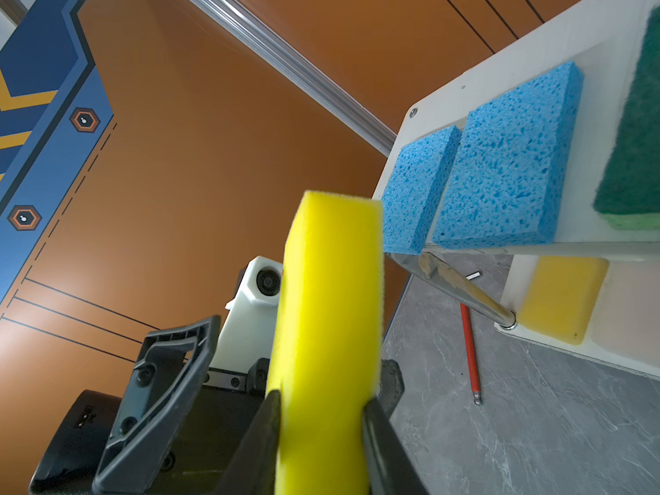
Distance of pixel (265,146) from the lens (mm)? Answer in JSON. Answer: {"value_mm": 674}
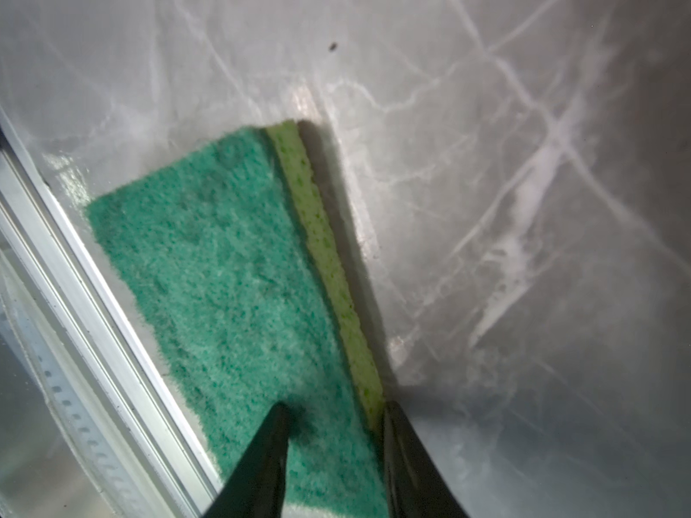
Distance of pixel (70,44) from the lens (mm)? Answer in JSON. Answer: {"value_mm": 91}
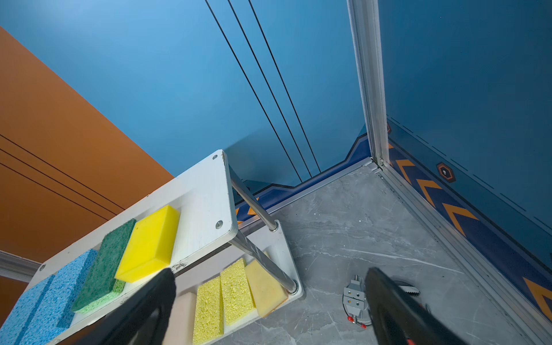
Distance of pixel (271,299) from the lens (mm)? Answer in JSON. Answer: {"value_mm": 429}
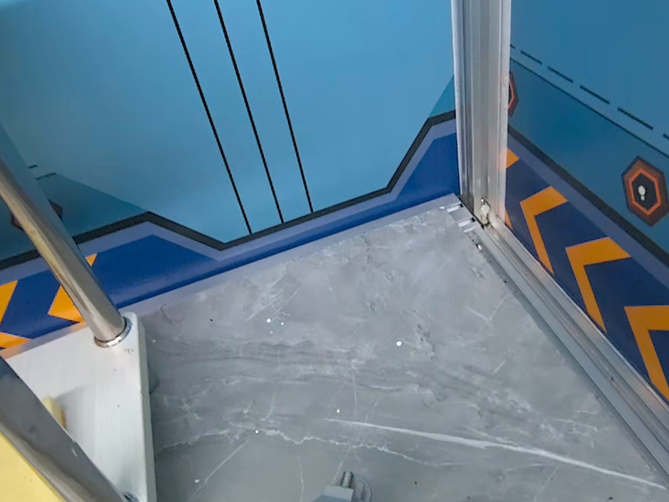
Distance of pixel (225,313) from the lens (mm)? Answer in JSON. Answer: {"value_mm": 517}
